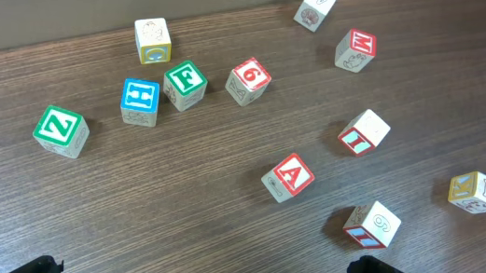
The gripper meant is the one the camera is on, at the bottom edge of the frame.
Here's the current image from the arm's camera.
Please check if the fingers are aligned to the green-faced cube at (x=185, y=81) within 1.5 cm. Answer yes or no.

no

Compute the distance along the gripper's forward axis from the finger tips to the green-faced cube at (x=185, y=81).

211 mm

